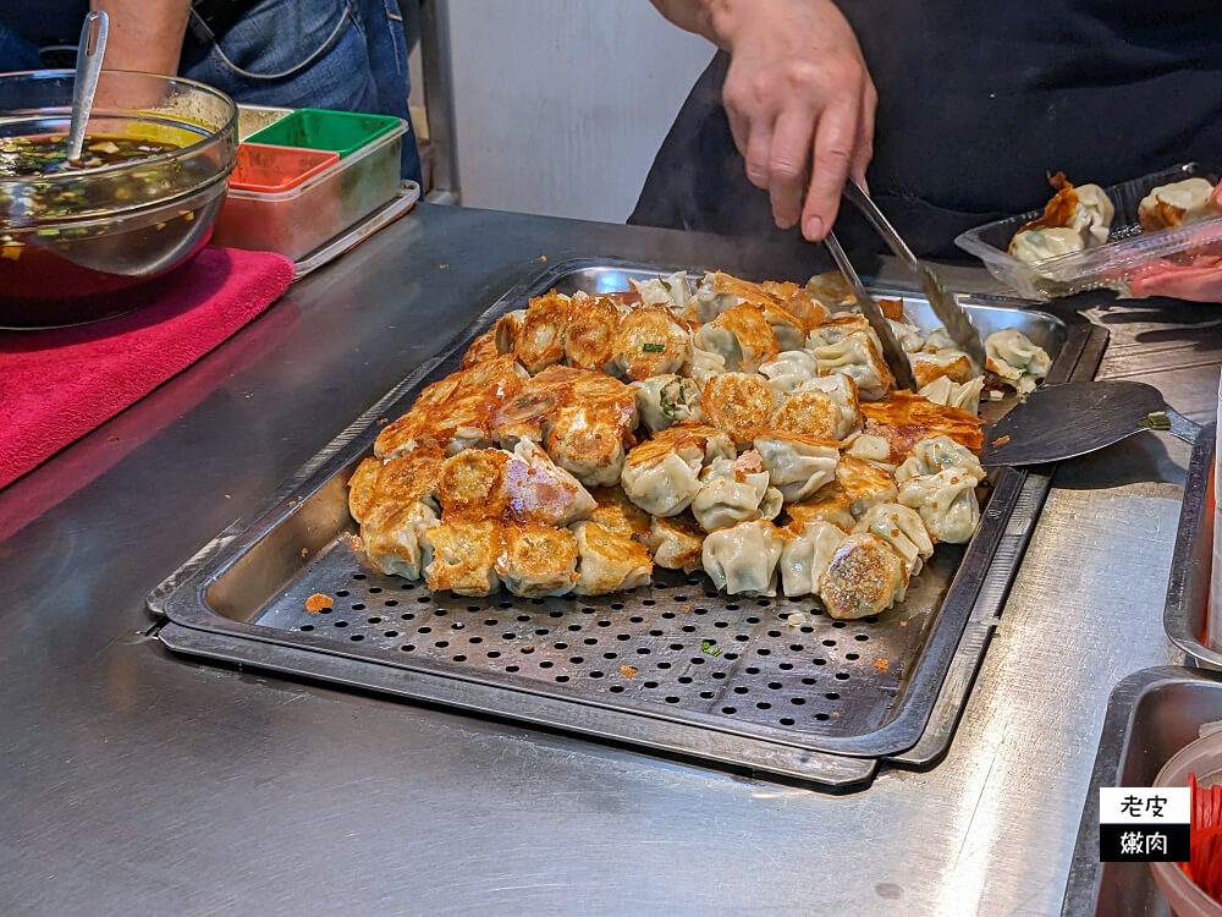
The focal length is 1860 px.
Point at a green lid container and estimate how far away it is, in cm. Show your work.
Pixel: (325, 130)
Opposite edges: (247, 138), (397, 125)
Size in the image = √((397 − 247)² + (138 − 125)²) = 151 px
Real size ≈ 11.6 cm
Distance = focal length × real size / size in the image = 1860 × 11.6 / 151 = 142.9 cm
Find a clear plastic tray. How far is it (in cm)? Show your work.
Pixel: (313, 203)
Opposite edges: (215, 242), (398, 164)
Size in the image = √((398 − 215)² + (242 − 164)²) = 199 px
Real size ≈ 14.6 cm
Distance = focal length × real size / size in the image = 1860 × 14.6 / 199 = 136.5 cm
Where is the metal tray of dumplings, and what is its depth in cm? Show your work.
Pixel: (640, 633)
Opposite edges: (149, 604), (1000, 611)
Size in the image = √((1000 − 149)² + (611 − 604)²) = 851 px
Real size ≈ 44.3 cm
Distance = focal length × real size / size in the image = 1860 × 44.3 / 851 = 96.8 cm
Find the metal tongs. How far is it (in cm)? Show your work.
Pixel: (924, 275)
Opposite edges: (848, 180), (983, 368)
Size in the image = √((983 − 848)² + (368 − 180)²) = 231 px
Real size ≈ 14.9 cm
Distance = focal length × real size / size in the image = 1860 × 14.9 / 231 = 120.0 cm
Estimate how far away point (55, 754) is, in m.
0.89
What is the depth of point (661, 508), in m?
1.03
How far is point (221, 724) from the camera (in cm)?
90.5
